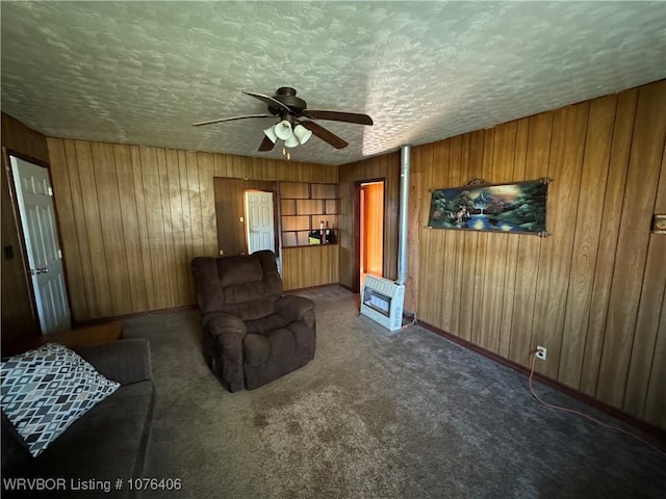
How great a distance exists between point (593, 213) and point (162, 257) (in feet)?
16.2

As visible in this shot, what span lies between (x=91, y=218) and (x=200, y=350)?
7.69 feet

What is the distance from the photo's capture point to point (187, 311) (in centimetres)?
405

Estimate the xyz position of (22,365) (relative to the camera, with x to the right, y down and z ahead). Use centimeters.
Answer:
(-155, 58, 130)

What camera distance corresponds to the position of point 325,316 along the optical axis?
12.7 ft

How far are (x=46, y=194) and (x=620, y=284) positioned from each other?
18.3 feet

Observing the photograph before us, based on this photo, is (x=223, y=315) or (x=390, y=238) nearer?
(x=223, y=315)

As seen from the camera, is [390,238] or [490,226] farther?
[390,238]

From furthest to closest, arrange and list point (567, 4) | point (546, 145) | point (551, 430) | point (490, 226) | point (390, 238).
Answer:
point (390, 238), point (490, 226), point (546, 145), point (551, 430), point (567, 4)

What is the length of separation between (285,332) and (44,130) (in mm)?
3447

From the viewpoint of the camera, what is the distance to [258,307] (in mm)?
2764

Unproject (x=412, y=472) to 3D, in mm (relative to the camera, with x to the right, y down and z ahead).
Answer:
(471, 1321, 1543)

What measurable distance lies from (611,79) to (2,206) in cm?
464

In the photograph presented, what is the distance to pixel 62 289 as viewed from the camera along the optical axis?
3.20m

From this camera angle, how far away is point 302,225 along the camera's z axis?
512cm

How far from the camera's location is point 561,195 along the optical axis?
2.20m

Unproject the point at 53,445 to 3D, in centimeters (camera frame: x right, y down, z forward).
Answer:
(-129, 91, 121)

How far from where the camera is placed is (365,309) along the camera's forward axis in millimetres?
3812

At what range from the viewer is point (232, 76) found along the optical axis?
5.51 ft

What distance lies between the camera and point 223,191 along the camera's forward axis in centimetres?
425

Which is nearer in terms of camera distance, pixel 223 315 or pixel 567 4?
pixel 567 4

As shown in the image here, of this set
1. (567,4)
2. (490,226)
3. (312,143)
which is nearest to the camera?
(567,4)

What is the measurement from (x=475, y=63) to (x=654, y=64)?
1054mm
